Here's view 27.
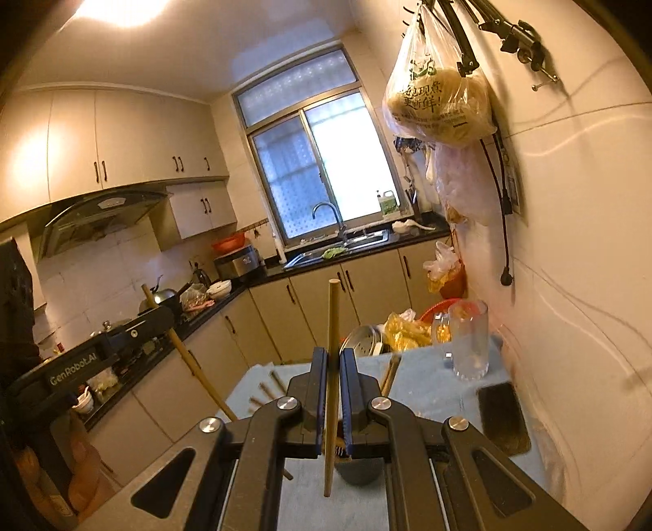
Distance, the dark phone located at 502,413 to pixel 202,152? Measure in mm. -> That's roughly 2365 millimeters.
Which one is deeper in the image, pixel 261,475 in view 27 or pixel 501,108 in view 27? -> Farther: pixel 501,108 in view 27
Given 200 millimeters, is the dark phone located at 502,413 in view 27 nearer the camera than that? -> no
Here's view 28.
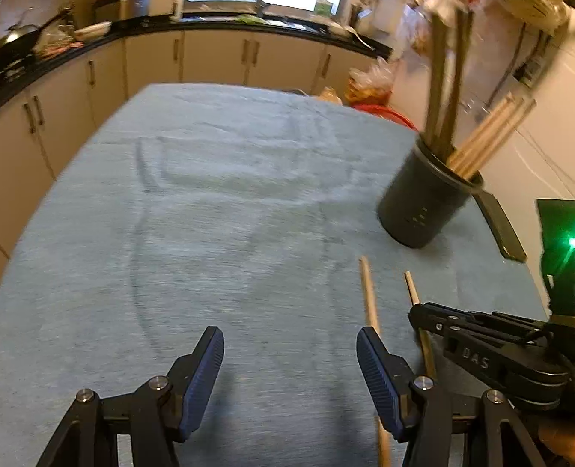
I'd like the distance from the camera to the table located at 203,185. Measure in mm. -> Looks like 249 millimeters.
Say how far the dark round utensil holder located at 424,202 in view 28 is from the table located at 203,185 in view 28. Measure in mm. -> I'd say 210 millimeters.
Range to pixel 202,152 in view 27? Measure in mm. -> 1687 millimeters, roughly.
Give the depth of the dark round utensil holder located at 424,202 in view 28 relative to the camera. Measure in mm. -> Maybe 218 millimeters.
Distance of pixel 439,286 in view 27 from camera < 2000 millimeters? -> yes
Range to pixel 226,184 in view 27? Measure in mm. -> 2072 millimeters.
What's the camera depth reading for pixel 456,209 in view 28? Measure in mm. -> It's roughly 217 millimeters from the lens.
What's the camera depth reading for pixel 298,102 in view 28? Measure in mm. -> Its depth is about 443 millimeters.
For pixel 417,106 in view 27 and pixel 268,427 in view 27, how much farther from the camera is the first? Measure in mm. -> The gap is 310 millimeters.
